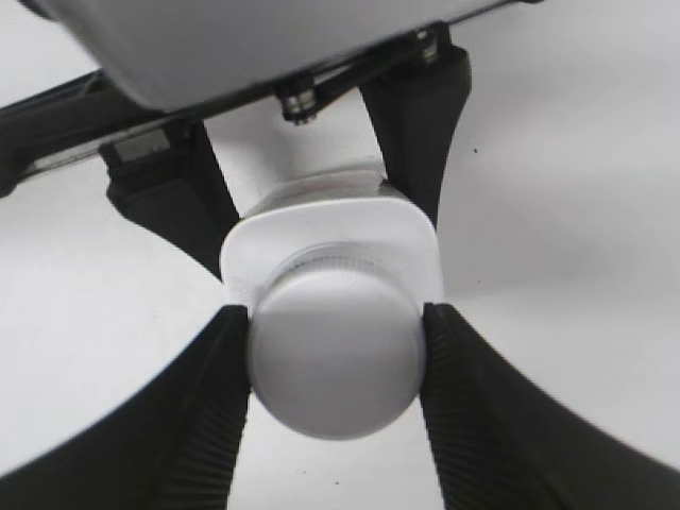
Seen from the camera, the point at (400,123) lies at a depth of 5 in.
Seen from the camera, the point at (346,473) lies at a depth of 10 in.
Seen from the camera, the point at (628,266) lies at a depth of 9 in.
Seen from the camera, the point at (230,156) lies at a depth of 9 in.
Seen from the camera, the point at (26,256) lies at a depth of 9 in.
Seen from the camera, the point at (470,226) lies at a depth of 9 in.
